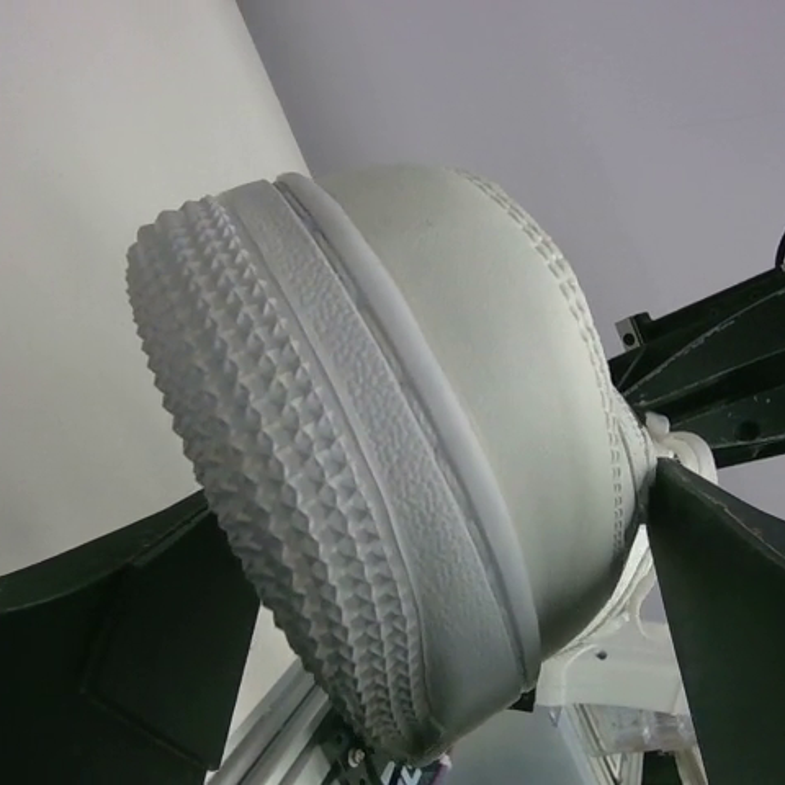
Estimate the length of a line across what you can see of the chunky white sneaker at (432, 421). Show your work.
Actual size: about 6.3 cm
Opposite edges: (220, 520), (599, 345)
Apparent size = sqrt((599 - 220)^2 + (520 - 345)^2) = 417 px
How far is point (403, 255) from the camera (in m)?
0.090
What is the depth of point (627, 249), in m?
0.696
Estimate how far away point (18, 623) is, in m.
0.063
